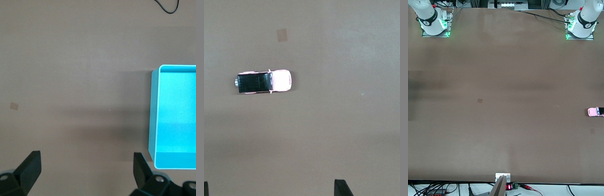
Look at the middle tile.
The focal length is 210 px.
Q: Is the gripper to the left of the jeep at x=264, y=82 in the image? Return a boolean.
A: false
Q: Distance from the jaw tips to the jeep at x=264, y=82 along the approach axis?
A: 0.341 meters
